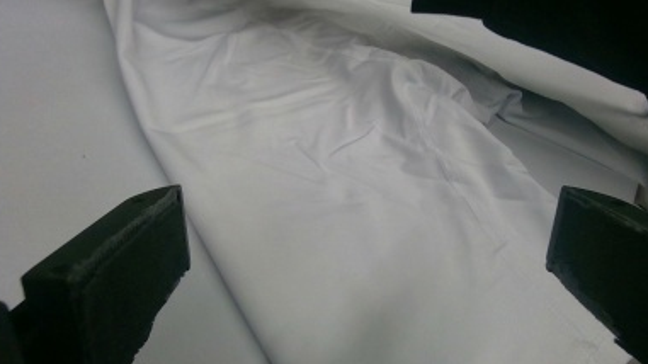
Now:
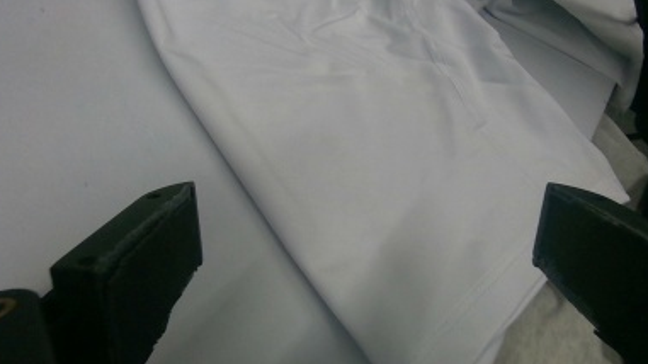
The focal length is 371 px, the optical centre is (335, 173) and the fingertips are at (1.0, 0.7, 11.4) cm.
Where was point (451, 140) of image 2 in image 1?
[469, 267]
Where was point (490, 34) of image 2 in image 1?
[503, 152]
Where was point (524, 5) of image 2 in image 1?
[535, 111]
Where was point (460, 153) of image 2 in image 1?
[479, 282]
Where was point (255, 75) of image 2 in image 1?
[273, 209]
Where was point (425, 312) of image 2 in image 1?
out of view
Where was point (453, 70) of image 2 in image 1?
[467, 189]
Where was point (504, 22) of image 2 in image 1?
[516, 126]
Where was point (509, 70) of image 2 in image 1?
[524, 187]
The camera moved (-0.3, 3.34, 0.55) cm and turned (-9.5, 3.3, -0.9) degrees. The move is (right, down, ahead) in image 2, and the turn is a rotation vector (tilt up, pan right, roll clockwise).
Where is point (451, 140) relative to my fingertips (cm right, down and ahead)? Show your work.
Same point in image 1: (469, 267)
Lens distortion: small
Without the rotation = (469, 267) rotated by (9.5, -3.3, 0.9) degrees = (441, 204)
Disparity in y = 204 − 140 = 64 px
Pixels from centre = 204 − 173 = 31 px
Depth = (focal length × move down − pixels from centre × move ahead) / disparity = (371 × 3.34 − 31 × 0.55) / 64 = (1239.14 − 17.05) / 64 = 1222.09 / 64 = 19.1 cm
Right of the camera = (x − centre x) × depth / focal length = (451 − 335) × 19.1 / 371 = 6.0 cm
Down from the camera = (y − centre y) × depth / focal length = (140 − 173) × 19.1 / 371 = -1.7 cm
Offset = (right, down, depth) − fingertips = (6.0, -1.7, 19.1) − (1.0, 0.7, 11.4) = (5.0, -2.4, 7.7) cm
Between the fingers? no
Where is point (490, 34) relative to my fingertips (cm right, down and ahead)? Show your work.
Same point in image 1: (503, 152)
Lens distortion: small
Without the rotation = (503, 152) rotated by (9.5, -3.3, 0.9) degrees = (482, 93)
Disparity in y = 93 − 34 = 59 px
Pixels from centre = 93 − 173 = -80 px
Depth = (focal length × move down − pixels from centre × move ahead) / disparity = (371 × 3.34 − (-80) × 0.55) / 59 = (1239.14 − (-44)) / 59 = 1283.14 / 59 = 21.7 cm
Right of the camera ≈ 9.2 cm
Down from the camera ≈ -8.2 cm
Offset = (right, down, depth) − fingertips = (9.2, -8.2, 21.7) − (1.0, 0.7, 11.4) = (8.2, -8.9, 10.3) cm
Between the fingers? no
